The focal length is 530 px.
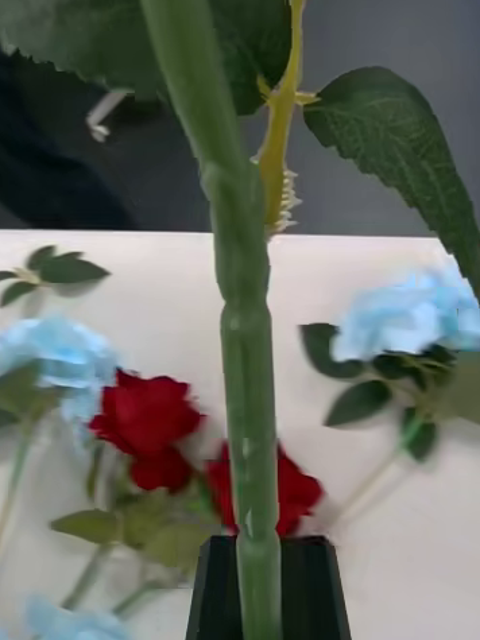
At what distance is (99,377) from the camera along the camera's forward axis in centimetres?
46.2

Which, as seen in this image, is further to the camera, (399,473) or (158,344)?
(158,344)

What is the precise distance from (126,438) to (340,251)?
26.3cm

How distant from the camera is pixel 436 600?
34.5cm

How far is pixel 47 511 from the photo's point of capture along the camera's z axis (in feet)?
1.56

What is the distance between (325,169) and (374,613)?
4.761 feet

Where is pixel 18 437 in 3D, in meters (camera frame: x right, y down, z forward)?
(-0.216, 0.114, 0.529)

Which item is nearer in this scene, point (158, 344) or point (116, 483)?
point (116, 483)

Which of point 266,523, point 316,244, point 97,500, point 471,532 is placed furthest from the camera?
point 316,244

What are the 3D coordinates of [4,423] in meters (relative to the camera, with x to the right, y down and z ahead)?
(-0.222, 0.098, 0.513)

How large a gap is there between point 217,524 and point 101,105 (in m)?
2.11

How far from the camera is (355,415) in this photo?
0.42m

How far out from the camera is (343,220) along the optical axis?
59.36 inches

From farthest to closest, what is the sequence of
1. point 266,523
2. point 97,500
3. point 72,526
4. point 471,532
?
point 97,500 → point 72,526 → point 471,532 → point 266,523

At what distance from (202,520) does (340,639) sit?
322mm

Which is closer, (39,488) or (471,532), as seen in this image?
(471,532)

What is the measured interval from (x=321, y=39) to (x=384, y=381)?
188.4cm

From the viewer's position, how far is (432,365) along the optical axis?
38.4 centimetres

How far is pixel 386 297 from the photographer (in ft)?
1.22

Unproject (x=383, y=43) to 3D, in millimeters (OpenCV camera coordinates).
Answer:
(509, -982, 1801)

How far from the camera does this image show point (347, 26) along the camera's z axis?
1.93 meters

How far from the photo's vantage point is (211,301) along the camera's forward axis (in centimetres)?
53.7

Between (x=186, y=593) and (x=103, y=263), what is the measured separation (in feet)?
1.20
